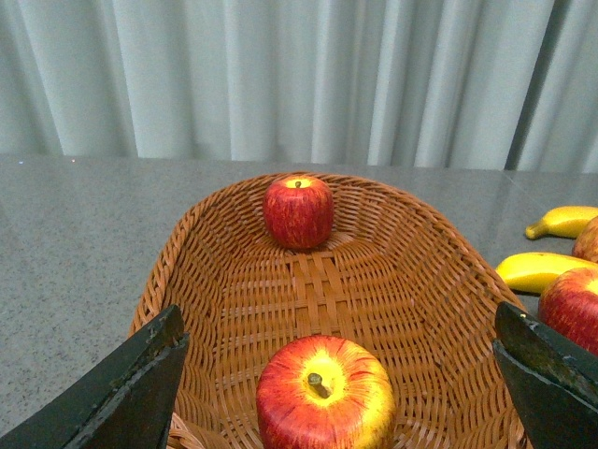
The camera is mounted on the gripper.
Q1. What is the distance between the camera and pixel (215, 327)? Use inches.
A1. 11.2in

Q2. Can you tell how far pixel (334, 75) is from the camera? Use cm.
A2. 59.0cm

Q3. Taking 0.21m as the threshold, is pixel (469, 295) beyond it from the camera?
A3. Yes

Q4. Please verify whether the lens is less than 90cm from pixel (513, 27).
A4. Yes

